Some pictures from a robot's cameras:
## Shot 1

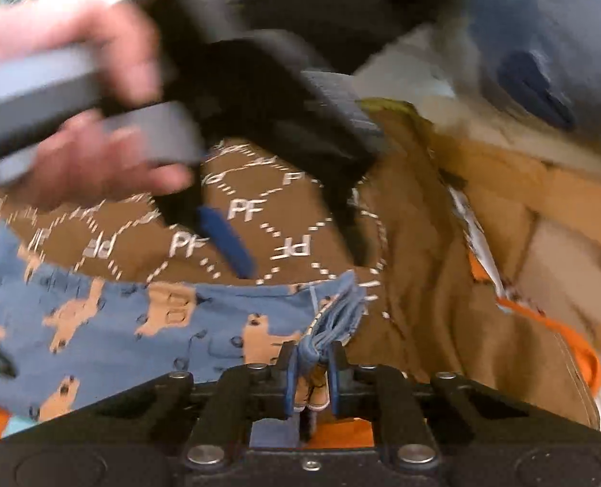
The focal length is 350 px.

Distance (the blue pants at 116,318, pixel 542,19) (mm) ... 434
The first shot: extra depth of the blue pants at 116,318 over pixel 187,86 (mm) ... 105
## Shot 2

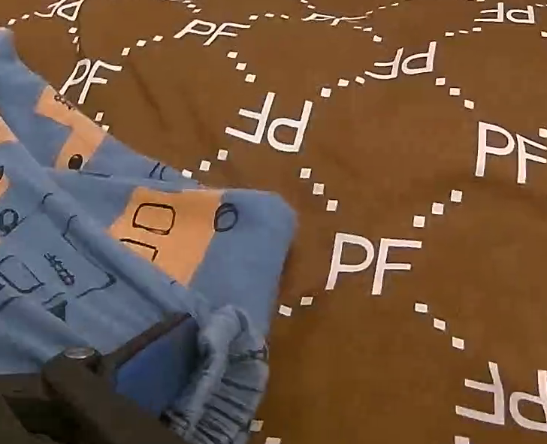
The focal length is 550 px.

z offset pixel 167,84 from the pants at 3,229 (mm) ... 79
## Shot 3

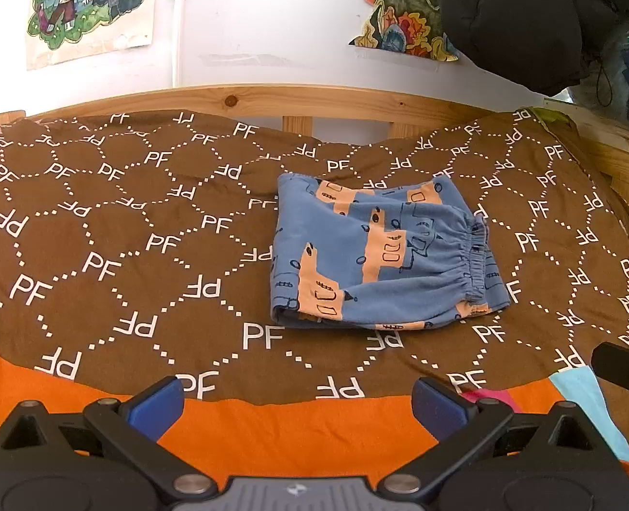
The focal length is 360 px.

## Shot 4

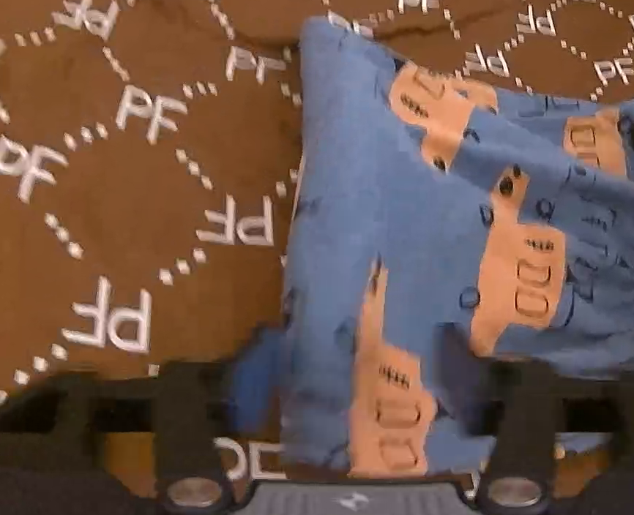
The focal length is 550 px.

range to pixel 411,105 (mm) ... 247
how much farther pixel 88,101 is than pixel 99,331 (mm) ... 44
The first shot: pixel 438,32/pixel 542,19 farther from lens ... pixel 438,32
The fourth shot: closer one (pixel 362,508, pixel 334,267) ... pixel 362,508
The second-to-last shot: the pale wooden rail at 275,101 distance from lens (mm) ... 539
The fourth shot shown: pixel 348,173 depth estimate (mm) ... 204
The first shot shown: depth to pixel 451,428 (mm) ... 65
